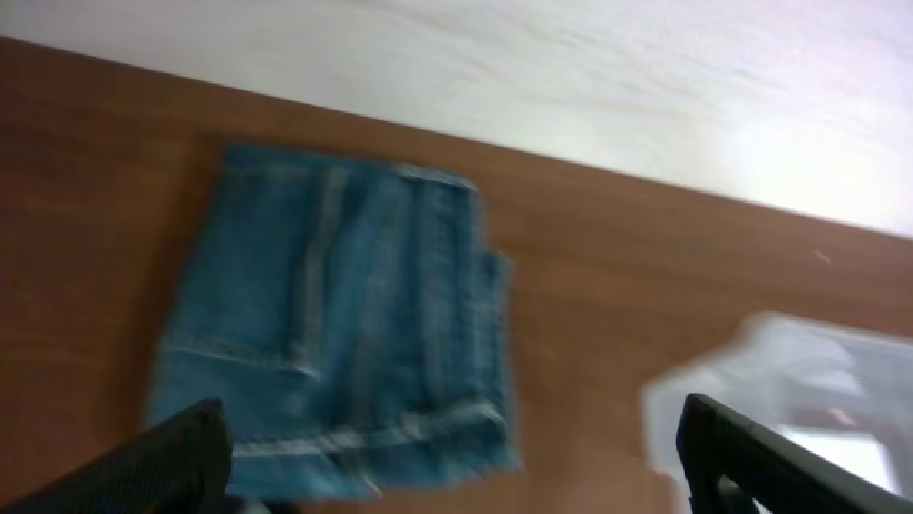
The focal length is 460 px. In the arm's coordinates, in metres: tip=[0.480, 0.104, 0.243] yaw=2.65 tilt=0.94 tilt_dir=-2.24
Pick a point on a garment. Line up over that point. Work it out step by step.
Garment: at (334, 329)
Spot straight below the gripper: (375, 462)
Error right in the picture ≈ -0.031 m
Error up in the picture ≈ 0.077 m
Picture right, in the arm's axes = (cos(yaw), sin(yaw)) = (cos(2.65), sin(2.65)) = (-0.882, 0.472)
Picture up, in the arm's axes = (-sin(yaw), cos(yaw)) = (-0.472, -0.882)
Move = error right × picture right + error up × picture up = -0.031 × (-0.882, 0.472) + 0.077 × (-0.472, -0.882) = (-0.009, -0.083) m
Goal = tip + move = (0.480, 0.104) + (-0.009, -0.083) = (0.471, 0.021) m
Length of the move = √((-0.009)² + (-0.083)²) = 0.083 m
Lined up to begin with (within 0.02 m)? 0.083 ≥ 0.02, so no
